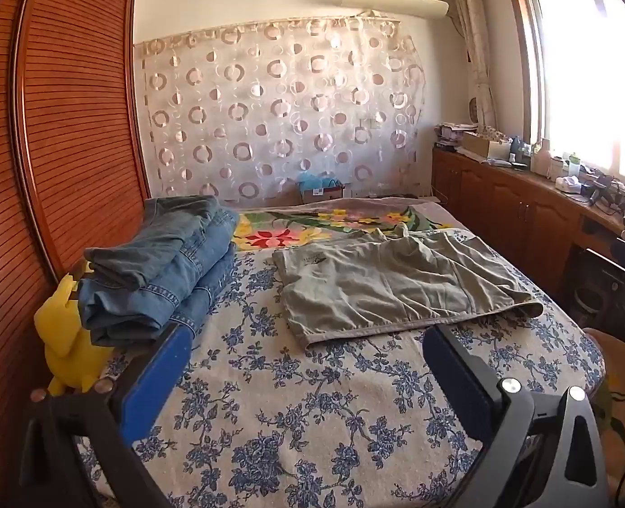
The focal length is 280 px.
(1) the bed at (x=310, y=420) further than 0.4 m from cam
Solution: No
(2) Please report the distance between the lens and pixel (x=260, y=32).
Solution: 1.55 m
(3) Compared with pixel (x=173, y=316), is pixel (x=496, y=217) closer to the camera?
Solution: No
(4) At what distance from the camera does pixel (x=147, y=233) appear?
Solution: 0.34 m
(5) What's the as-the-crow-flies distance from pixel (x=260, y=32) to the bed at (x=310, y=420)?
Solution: 2.27 m
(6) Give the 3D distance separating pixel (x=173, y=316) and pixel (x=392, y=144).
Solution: 2.15 m
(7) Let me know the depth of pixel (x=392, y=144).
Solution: 2.05 m
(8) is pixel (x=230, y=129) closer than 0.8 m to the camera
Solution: No
